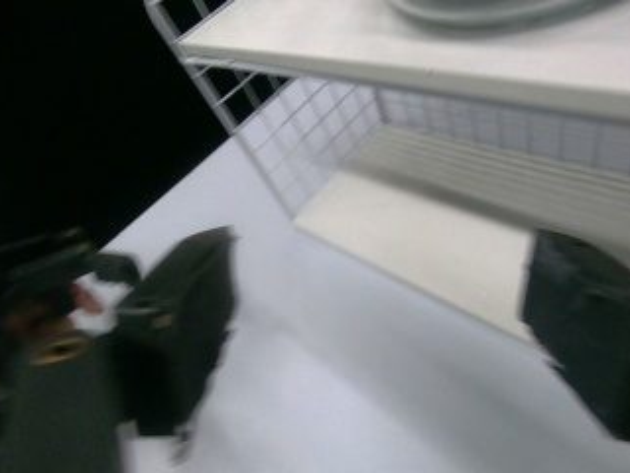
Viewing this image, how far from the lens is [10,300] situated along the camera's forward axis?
27.2cm

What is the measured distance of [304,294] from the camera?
371 mm

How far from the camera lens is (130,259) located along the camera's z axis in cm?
28.7

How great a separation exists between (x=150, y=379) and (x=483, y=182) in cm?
33.5

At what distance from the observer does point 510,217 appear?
0.32m

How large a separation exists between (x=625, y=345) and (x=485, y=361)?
0.742ft

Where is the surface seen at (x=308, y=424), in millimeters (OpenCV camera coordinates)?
(-4, 130, 297)

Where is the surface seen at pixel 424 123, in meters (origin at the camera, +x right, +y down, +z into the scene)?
(0.113, -0.117, 0.435)

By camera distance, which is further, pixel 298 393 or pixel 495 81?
pixel 298 393

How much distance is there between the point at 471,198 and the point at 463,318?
104mm

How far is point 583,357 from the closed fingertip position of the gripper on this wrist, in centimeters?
5.2

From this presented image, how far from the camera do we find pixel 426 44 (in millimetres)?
168

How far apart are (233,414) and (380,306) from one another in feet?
0.45

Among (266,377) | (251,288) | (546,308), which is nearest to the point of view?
(546,308)

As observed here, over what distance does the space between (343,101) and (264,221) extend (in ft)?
0.65

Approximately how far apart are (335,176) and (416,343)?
19.7cm

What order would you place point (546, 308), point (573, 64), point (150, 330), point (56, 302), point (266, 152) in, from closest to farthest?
point (150, 330) < point (546, 308) < point (573, 64) < point (56, 302) < point (266, 152)

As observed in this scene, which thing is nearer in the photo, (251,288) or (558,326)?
(558,326)

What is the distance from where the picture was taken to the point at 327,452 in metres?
0.28

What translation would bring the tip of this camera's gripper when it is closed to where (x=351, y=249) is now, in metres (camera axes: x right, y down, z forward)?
(0.017, 0.005, 0.254)

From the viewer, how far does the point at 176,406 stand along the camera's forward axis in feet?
0.24

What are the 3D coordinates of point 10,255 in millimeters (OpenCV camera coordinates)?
(-196, 12, 285)

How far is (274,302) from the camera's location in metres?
0.38

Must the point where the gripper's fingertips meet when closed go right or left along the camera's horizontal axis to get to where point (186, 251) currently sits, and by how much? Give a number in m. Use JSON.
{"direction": "left", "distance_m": 0.041}

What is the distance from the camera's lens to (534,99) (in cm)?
13.3

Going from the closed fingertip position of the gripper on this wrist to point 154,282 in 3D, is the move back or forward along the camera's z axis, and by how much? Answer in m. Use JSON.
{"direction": "back", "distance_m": 0.034}

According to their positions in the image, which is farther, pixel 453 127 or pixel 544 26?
pixel 453 127
